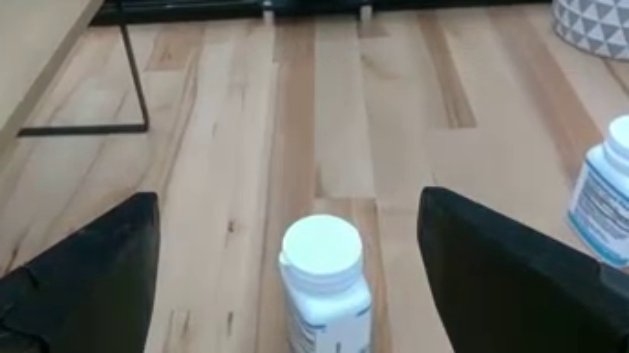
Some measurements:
Figure out whether the white bottle near column 330, row 300 lies left or right of the hand.
right
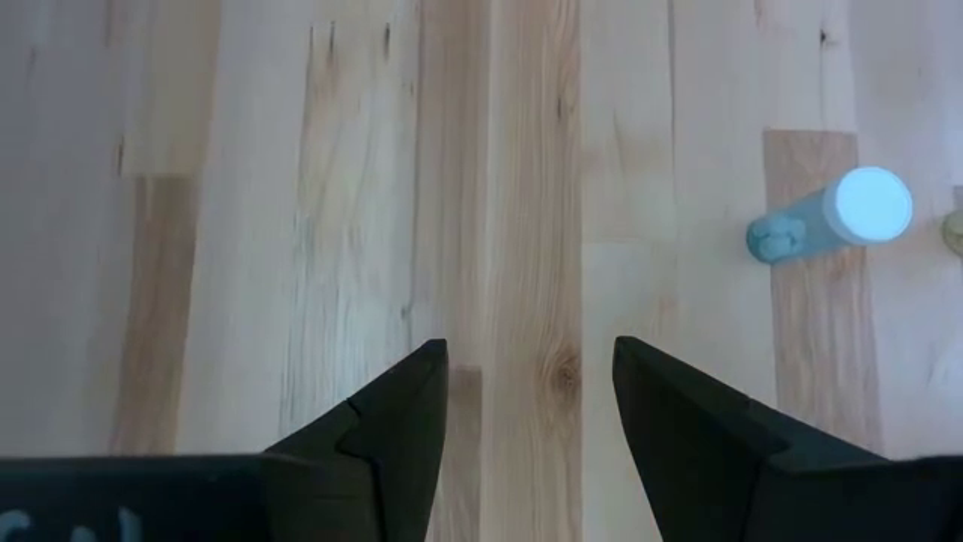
Figure out whether the pale blue bottle near column 858, row 213 lies left or right of the hand.
right
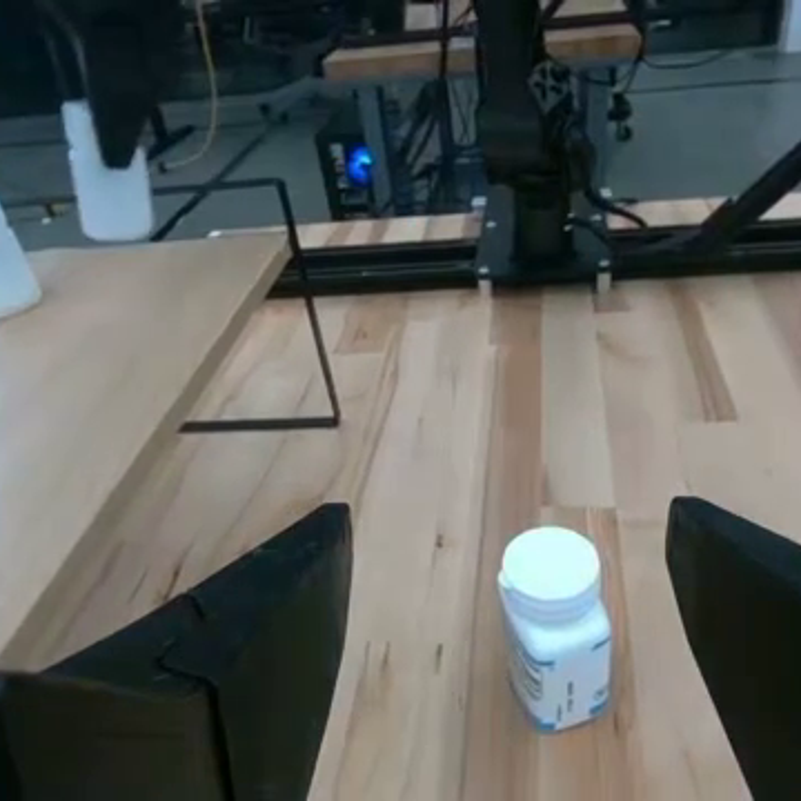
Figure out whether the white bottle near column 550, row 579 lies left or right of the hand.
right
